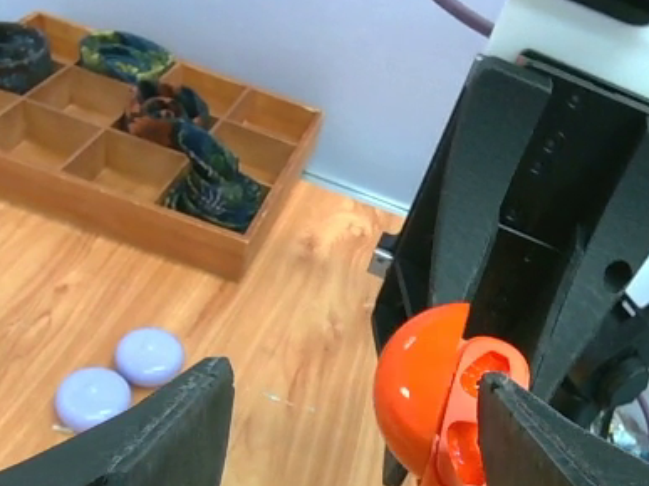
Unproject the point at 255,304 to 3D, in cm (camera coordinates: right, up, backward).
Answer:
(-5.9, -5.4, -57.2)

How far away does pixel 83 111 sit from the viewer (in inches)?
28.07

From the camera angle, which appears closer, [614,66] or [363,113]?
[614,66]

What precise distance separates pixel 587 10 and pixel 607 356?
1.000 ft

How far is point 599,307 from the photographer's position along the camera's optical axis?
18.5 centimetres

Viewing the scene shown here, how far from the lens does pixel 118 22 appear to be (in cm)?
78.9

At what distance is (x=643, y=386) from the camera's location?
1.466ft

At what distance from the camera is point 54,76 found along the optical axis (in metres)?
0.677

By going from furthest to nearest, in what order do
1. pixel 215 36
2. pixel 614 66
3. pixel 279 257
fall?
1. pixel 215 36
2. pixel 279 257
3. pixel 614 66

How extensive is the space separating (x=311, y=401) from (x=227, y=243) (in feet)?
0.500

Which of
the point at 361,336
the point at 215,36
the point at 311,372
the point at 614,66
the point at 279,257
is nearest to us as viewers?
the point at 614,66

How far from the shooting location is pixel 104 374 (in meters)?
0.456

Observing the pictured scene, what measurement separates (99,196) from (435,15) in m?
0.383

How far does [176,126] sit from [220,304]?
0.173m

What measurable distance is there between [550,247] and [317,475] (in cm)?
30.6

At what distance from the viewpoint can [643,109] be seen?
186 mm

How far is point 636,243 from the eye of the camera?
0.184m

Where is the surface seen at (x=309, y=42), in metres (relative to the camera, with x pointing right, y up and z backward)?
(-0.016, 0.220, -0.742)

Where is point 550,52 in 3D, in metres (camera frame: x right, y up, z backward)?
(0.068, 0.057, -0.197)

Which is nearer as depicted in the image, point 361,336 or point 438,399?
point 438,399

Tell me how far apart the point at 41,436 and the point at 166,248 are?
201 millimetres

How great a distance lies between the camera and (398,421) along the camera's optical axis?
15.2 centimetres

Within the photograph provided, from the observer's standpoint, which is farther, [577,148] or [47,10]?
[47,10]
